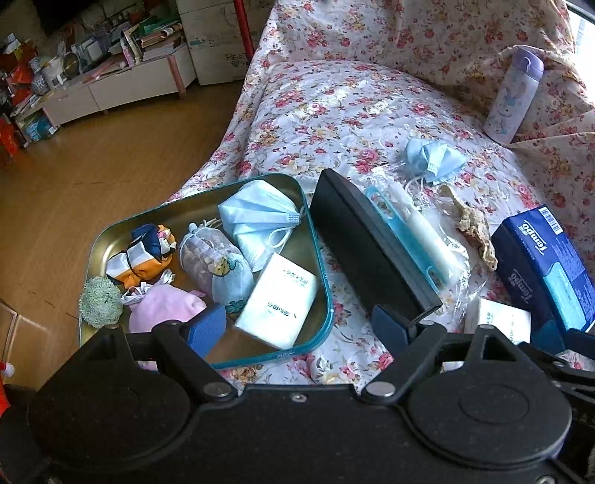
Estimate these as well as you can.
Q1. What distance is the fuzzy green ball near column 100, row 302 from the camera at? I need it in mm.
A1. 244

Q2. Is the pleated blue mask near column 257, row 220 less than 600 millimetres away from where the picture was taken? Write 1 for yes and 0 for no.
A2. 1

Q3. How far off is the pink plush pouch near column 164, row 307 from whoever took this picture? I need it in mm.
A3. 218

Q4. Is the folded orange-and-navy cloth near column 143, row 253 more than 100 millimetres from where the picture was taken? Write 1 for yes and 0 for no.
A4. 1

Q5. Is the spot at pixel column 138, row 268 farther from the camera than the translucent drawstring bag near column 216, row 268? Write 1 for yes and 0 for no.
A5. 1

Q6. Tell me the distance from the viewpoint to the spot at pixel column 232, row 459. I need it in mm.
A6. 39

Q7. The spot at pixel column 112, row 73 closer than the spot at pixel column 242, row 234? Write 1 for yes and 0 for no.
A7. 0

